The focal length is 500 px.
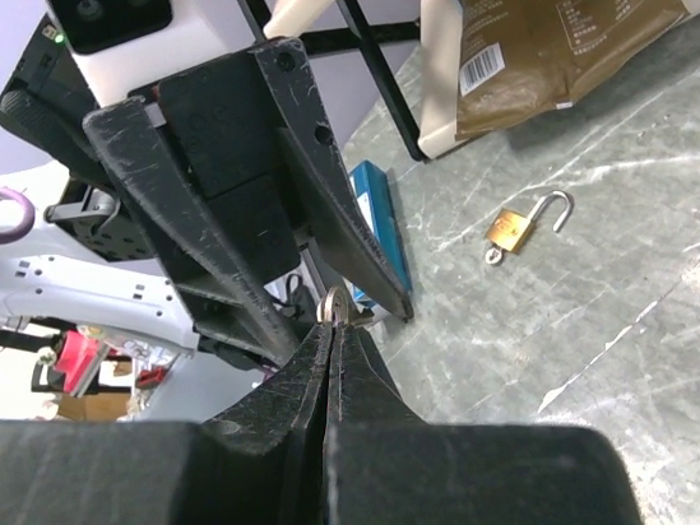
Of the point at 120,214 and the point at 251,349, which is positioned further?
the point at 120,214

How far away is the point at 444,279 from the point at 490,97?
175 millimetres

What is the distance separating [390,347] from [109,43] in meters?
0.39

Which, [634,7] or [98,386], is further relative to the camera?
[98,386]

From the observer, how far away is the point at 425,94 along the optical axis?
590mm

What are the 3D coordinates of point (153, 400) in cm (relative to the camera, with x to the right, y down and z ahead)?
(-37.5, 26.4, 95.2)

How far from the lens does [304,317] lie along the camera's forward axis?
0.64 metres

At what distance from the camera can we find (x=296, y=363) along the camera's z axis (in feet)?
0.35

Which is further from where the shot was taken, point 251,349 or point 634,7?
point 634,7

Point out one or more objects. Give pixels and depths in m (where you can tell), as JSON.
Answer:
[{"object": "brass padlock", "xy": [520, 226], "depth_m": 0.433}, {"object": "brown bag", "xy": [561, 32], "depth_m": 0.429}, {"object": "key ring", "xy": [335, 306]}]

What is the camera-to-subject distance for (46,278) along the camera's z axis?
46.8 cm

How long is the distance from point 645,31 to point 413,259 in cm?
28.3

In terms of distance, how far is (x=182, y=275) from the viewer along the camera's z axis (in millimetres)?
210

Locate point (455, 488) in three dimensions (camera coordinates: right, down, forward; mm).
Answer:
(7, 14, 31)

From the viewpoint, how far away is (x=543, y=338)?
1.263 feet

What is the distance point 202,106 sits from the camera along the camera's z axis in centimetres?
20.1

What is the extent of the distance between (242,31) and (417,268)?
0.40 metres

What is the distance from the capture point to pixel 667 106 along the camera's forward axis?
0.38m
